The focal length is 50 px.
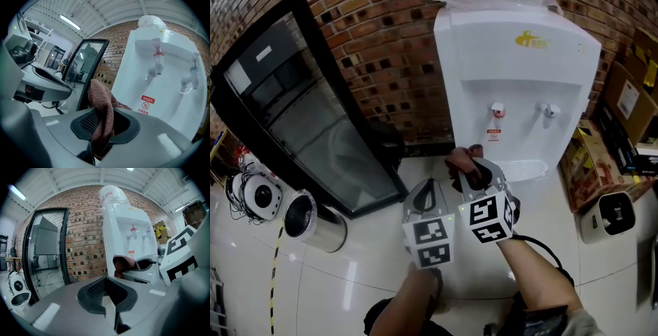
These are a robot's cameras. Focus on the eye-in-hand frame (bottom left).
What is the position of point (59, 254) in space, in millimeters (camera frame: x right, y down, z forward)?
(-301, 17, 268)

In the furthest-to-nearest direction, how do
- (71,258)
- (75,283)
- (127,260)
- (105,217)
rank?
(71,258), (105,217), (127,260), (75,283)

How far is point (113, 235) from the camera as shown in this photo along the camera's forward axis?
0.19 metres

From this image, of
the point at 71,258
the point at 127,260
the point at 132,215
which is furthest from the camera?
the point at 71,258

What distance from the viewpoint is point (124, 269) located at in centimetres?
13.5

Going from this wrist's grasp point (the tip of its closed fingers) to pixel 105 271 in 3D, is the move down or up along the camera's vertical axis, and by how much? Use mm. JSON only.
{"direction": "down", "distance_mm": 193}

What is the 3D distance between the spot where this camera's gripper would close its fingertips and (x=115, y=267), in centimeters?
4.0

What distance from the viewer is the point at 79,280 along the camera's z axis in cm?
54.1

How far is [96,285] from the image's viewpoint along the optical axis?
7.4 cm

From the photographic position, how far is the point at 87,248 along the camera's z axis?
57.9cm

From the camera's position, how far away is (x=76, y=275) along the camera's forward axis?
0.54 metres

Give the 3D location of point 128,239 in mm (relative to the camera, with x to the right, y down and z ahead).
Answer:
(117, -60, 225)

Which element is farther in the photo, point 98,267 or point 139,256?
point 98,267

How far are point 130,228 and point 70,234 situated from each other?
675 millimetres

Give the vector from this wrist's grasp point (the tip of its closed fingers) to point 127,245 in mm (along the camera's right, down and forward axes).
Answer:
(100, -83, 112)

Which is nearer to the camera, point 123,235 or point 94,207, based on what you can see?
point 123,235

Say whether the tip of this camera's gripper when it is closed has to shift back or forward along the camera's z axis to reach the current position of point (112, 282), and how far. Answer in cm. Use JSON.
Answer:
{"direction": "back", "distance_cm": 3.0}

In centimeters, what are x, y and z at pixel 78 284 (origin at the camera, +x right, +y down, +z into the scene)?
(-4.3, 5.3, 6.6)

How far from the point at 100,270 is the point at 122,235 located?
0.49 metres

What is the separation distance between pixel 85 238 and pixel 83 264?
318 mm

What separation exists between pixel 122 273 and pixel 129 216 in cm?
25.3

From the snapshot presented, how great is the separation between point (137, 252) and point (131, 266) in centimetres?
14.7

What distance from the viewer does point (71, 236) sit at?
0.56 m

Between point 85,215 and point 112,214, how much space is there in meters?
0.62

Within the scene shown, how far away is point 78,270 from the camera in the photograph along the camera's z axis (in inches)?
21.66

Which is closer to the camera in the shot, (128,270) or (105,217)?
(128,270)

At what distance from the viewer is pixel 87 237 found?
585mm
